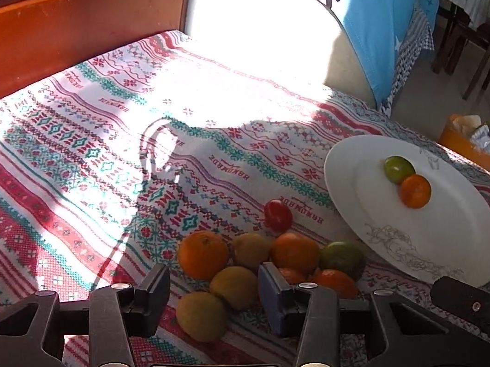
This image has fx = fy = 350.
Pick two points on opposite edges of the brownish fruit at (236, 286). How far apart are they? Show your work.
Real span ≈ 2.9 cm
Opposite edges: (218, 272), (256, 302)
Span in the image = √((256 - 218)² + (302 - 272)²) = 48 px
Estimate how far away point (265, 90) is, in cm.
40.7
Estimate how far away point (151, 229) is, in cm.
22.8
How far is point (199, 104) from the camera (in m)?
0.361
